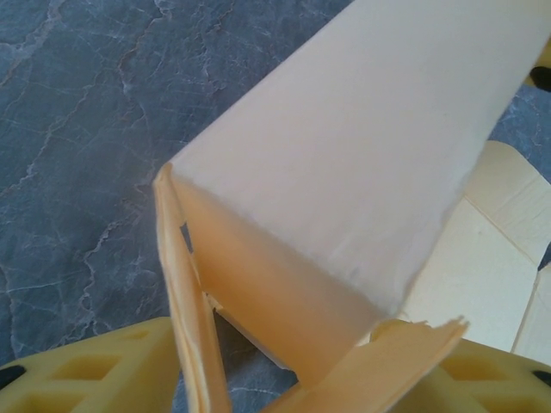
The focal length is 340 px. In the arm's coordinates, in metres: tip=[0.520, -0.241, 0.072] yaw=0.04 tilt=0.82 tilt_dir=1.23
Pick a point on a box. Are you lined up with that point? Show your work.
Box: at (344, 172)
Going straight down, the gripper lands at: (232, 325)
Gap right in the image: about 0.007 m
Gap up in the image: about 0.037 m
Image right, in the arm's axes = (cos(yaw), sin(yaw)) = (cos(0.04), sin(0.04)) = (0.999, 0.040)
Image up, in the arm's axes = (-sin(yaw), cos(yaw)) = (-0.040, 0.999)
Move = gap right * image right + gap up * image up = 0.007 * (0.999, 0.040) + 0.037 * (-0.040, 0.999) = (0.006, 0.037) m
Goal = tip + move = (0.520, -0.241) + (0.006, 0.037) = (0.526, -0.204) m
Length of the move = sqrt(0.006^2 + 0.037^2) = 0.037 m
Lined up (within 0.02 m)? 0.037 >= 0.02, so no
